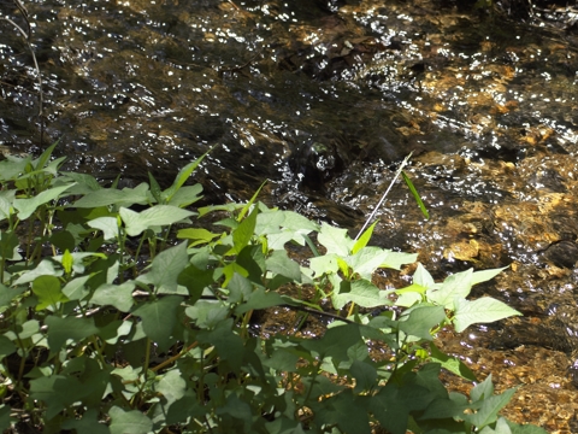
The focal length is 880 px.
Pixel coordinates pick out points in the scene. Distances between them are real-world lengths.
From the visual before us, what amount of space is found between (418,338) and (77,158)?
140 cm

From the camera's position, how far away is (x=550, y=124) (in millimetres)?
3149

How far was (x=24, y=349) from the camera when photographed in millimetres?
1733

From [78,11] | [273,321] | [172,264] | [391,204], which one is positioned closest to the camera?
[172,264]

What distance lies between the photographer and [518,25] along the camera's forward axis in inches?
143

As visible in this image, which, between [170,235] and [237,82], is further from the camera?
[237,82]

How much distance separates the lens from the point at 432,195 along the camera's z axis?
2846mm

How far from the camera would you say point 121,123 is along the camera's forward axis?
2.95 metres

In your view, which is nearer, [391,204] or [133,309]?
[133,309]

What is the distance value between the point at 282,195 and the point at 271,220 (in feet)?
3.22

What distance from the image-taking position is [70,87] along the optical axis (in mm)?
3085

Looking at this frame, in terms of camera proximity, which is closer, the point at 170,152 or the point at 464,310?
the point at 464,310

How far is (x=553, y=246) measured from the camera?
105 inches

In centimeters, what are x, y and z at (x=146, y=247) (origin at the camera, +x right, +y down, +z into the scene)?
(-38, 8, 244)

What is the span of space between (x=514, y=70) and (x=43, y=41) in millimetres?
1777

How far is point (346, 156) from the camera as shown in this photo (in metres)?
2.98

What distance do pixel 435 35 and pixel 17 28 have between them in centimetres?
159

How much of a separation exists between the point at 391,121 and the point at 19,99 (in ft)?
4.13

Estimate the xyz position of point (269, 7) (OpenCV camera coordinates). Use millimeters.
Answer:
(-80, -866, 3649)

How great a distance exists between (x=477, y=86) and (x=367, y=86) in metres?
0.43

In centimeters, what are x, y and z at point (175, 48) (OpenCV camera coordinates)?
(-42, -63, 334)

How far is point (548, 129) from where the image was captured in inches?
123

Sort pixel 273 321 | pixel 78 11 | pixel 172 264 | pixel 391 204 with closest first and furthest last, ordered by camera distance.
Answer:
pixel 172 264 → pixel 273 321 → pixel 391 204 → pixel 78 11
